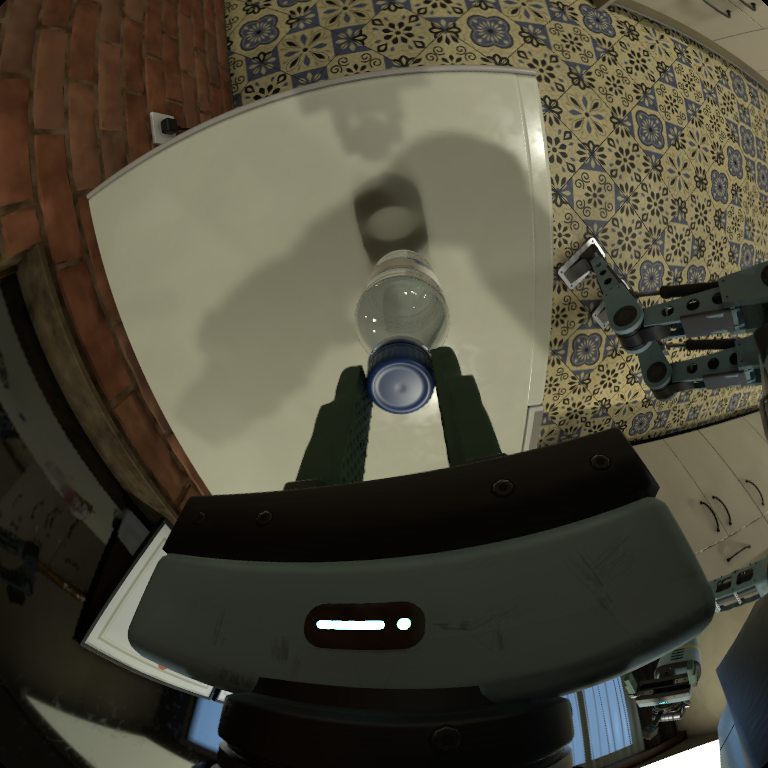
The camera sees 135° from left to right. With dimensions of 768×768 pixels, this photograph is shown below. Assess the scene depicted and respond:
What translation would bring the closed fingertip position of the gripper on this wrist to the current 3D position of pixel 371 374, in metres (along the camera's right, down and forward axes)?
(-0.013, 0.000, -0.012)

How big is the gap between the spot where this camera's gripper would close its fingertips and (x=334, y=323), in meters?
0.224

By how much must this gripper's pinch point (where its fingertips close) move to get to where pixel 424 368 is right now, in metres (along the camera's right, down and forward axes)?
(0.009, -0.002, -0.016)

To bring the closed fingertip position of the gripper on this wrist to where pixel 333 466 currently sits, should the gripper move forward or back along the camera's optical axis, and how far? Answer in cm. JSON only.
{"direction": "back", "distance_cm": 5.8}

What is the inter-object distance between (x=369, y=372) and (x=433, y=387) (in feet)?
0.095

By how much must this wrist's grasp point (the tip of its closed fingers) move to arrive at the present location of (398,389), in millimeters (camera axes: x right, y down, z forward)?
(-1, 7, -9)

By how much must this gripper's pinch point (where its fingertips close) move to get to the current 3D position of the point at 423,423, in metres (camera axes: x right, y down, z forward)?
(0.044, 0.056, 0.271)

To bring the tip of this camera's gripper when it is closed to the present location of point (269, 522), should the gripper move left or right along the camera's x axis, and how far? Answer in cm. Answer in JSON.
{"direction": "left", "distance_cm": 3.2}

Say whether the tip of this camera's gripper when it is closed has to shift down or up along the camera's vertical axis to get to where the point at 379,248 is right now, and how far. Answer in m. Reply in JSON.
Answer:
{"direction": "up", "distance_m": 0.134}

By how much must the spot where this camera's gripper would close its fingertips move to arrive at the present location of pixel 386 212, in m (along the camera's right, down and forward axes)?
(-0.005, -0.166, 0.140)

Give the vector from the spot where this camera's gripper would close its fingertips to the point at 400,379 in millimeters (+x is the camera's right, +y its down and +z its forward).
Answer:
(-1, 2, -12)

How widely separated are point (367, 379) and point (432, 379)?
0.093 ft

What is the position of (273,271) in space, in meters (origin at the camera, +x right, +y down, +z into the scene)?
(-0.121, -0.124, 0.328)

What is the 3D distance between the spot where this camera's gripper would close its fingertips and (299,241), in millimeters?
235

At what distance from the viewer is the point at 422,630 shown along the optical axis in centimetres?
3.6

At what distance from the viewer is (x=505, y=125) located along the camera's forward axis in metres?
0.234

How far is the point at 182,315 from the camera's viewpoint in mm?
358

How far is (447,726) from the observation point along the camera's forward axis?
21 millimetres

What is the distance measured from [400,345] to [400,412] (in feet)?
0.101

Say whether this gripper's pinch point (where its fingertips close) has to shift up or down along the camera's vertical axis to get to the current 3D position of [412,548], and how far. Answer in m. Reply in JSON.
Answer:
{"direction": "down", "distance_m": 0.032}
